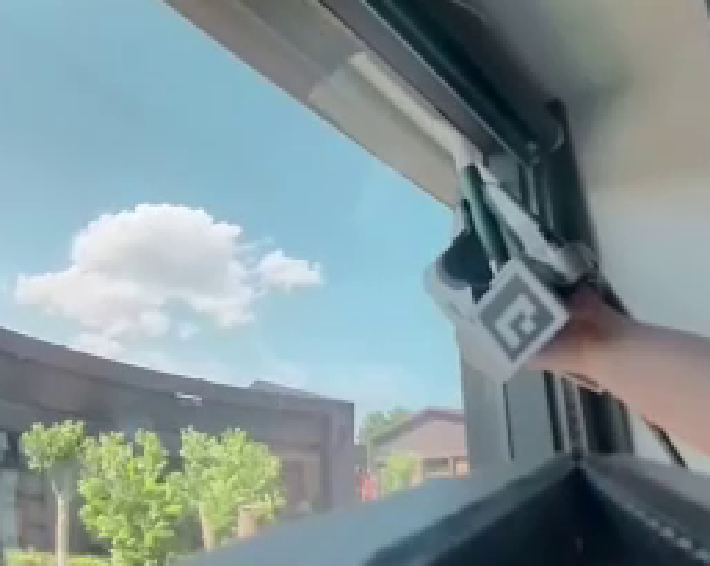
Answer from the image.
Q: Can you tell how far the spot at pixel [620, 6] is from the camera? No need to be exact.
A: 0.39 metres
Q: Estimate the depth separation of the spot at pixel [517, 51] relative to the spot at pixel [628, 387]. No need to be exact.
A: 0.24 metres
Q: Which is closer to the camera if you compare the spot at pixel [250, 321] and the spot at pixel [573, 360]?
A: the spot at pixel [573, 360]
